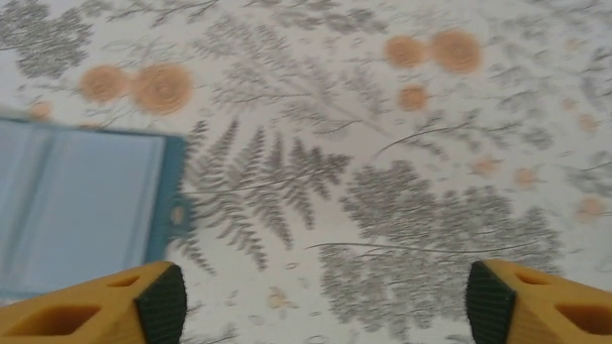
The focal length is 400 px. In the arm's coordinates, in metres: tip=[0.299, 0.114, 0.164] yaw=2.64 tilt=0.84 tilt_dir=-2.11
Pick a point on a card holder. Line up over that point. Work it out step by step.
Card holder: at (71, 199)
Going straight down, the gripper lands at: (315, 288)
Error right in the image ≈ -0.147 m
Error up in the image ≈ 0.050 m
Image right, in the arm's axes = (cos(yaw), sin(yaw)) = (cos(2.64), sin(2.64)) = (-0.877, 0.481)
Image up, in the arm's axes = (-sin(yaw), cos(yaw)) = (-0.481, -0.877)
Move = error right × image right + error up × image up = -0.147 × (-0.877, 0.481) + 0.050 × (-0.481, -0.877) = (0.105, -0.115) m
New position = tip + move = (0.299, 0.114) + (0.105, -0.115) = (0.404, -0.001) m
Distance to move = √(0.105² + (-0.115)²) = 0.156 m
Lined up to begin with (within 0.02 m)? 0.156 ≥ 0.02, so no
